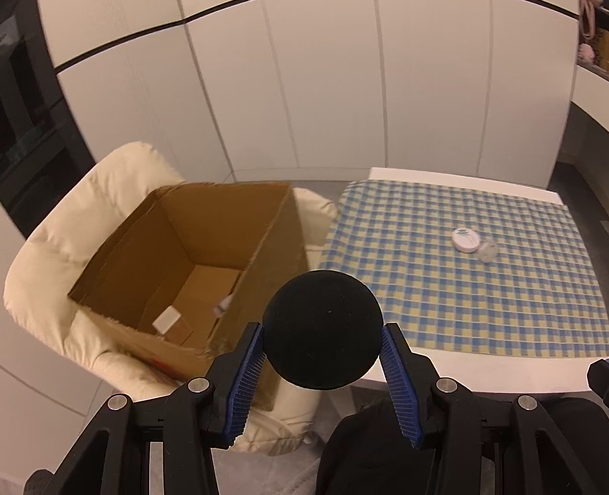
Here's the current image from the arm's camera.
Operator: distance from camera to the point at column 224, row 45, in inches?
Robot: 43.0 inches
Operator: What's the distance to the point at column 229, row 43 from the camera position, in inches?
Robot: 42.7 inches
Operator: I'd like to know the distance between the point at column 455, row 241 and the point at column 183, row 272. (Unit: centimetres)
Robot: 58.1 centimetres
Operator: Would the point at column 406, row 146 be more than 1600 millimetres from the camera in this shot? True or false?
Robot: False
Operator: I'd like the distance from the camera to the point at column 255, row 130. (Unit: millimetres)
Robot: 1430 millimetres
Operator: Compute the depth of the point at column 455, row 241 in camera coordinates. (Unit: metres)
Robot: 0.493 metres
